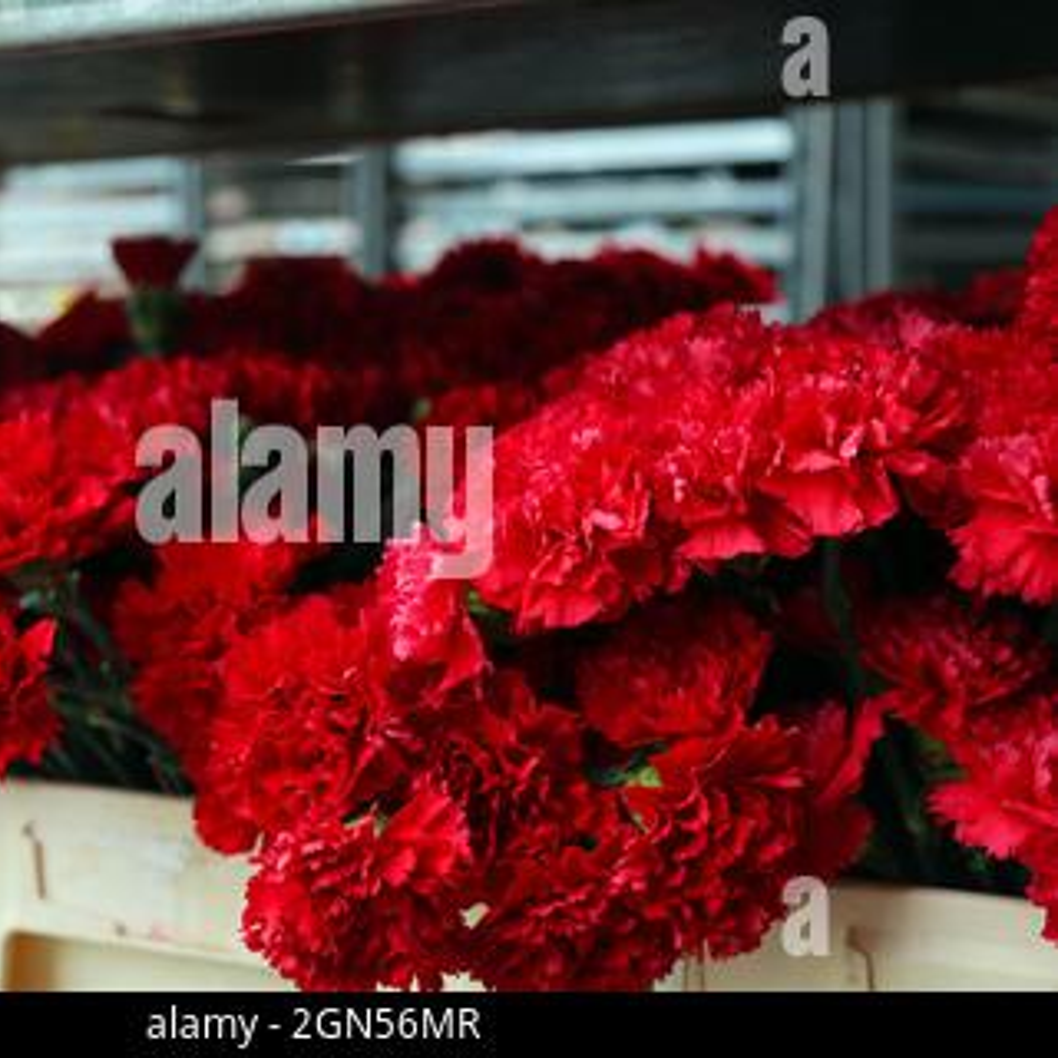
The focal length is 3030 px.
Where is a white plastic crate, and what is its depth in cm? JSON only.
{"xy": [61, 894], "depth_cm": 110.1}
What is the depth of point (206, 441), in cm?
105.9
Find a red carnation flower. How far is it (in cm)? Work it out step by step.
Pixel: (295, 725)
Edges: (233, 851), (355, 610)
Span in pixels = √((355 − 233)² + (851 − 610)²) = 270 px
Actual span ≈ 8.1 cm
Depth = focal length × actual span / span in pixels = 3030 × 8.1 / 270 = 90.9 cm
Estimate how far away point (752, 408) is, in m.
0.881
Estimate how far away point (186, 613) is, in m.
0.997
